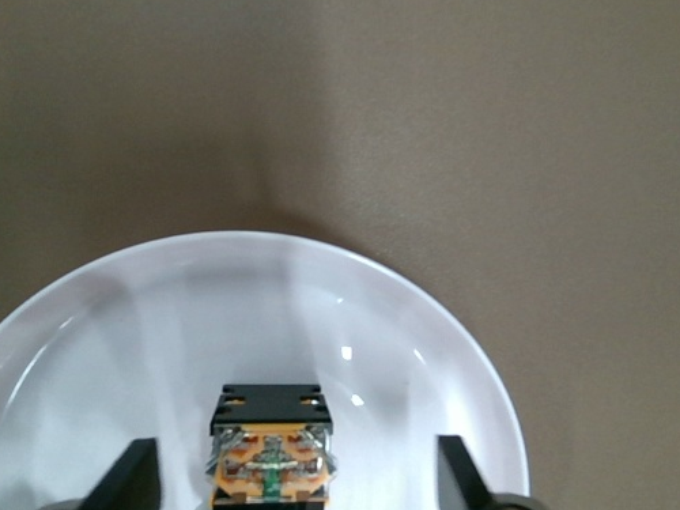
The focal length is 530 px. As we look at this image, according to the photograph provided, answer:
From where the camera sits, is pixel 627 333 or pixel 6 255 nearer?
pixel 6 255

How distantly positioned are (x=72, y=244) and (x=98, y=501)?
0.08 metres

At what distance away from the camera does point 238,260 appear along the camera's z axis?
0.512ft

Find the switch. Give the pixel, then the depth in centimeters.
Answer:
(268,468), 14.5 centimeters

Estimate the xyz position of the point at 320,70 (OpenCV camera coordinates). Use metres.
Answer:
(-0.006, -0.056, 0.160)

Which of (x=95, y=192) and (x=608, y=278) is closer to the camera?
(x=95, y=192)

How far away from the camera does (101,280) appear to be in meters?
0.15

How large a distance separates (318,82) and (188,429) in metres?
0.12

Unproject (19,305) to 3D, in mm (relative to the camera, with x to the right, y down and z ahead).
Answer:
(-98, 15, 159)

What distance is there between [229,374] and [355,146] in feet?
0.27

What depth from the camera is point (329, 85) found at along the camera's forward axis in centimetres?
16.1

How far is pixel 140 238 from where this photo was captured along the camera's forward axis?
6.32 inches

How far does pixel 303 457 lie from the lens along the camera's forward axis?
147mm

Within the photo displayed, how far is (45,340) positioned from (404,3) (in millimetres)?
148

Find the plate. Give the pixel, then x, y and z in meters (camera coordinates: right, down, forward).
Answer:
[98, 305], at (-0.072, 0.015, 0.155)

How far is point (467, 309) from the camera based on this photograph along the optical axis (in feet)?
0.58

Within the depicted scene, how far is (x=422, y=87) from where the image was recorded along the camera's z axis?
0.17 meters

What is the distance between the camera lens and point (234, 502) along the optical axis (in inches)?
5.63
